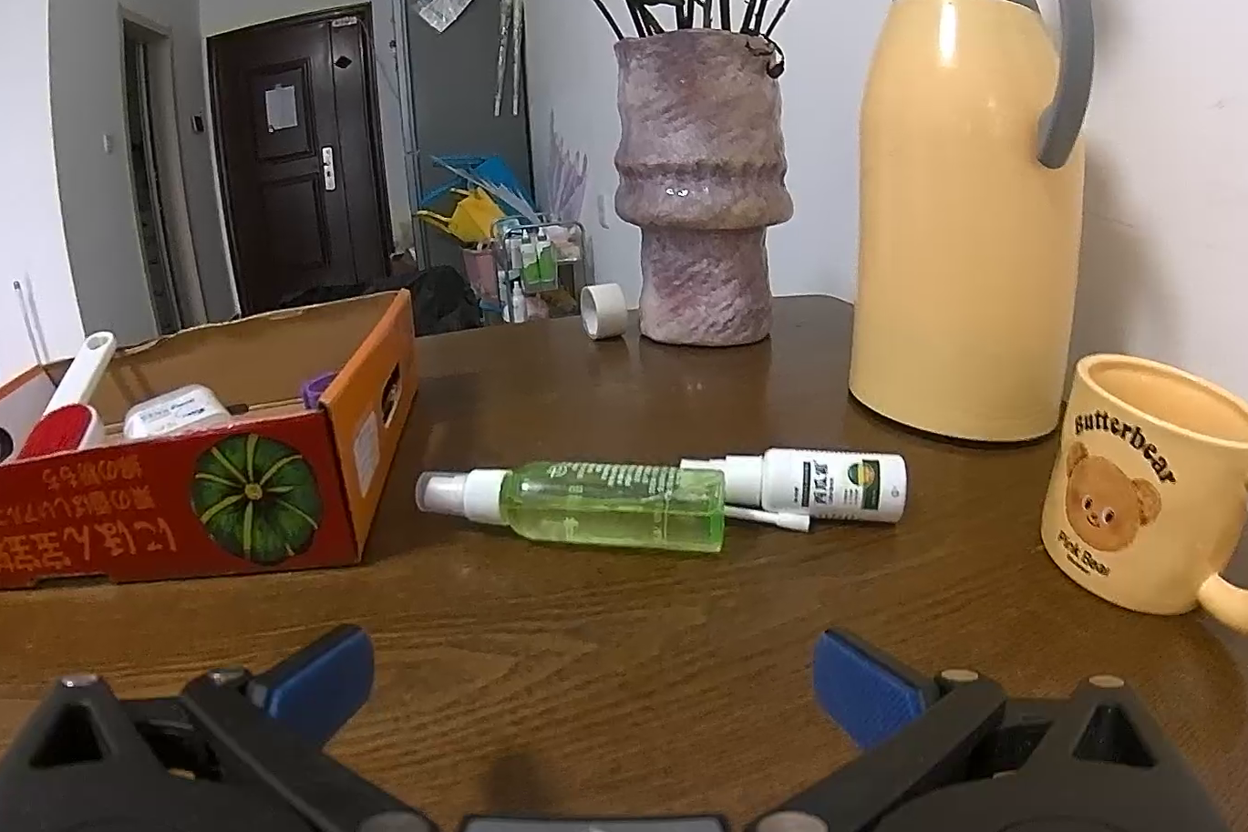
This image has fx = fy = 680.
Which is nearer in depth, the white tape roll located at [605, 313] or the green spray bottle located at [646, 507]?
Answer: the green spray bottle
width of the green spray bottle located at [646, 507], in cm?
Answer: 3.2 cm
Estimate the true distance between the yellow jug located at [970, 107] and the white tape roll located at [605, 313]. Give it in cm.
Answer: 32.4 cm
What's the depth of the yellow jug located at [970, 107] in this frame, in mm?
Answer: 268 mm
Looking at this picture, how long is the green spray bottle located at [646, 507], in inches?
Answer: 5.1 in
